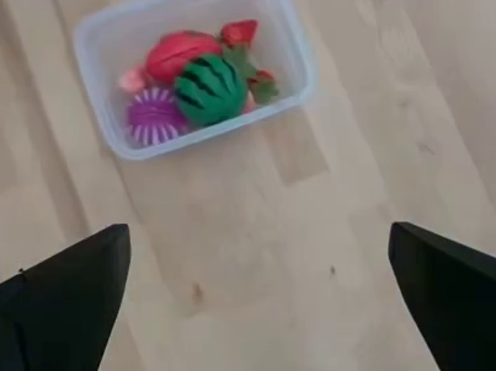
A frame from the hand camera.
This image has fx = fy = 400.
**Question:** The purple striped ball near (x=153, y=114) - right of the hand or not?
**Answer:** No.

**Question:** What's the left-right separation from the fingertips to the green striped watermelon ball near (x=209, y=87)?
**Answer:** Left: 0.8 inches.

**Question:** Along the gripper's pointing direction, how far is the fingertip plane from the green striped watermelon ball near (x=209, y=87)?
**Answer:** 8.7 inches.

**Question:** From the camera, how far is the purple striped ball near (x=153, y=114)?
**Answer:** 13.6 inches.

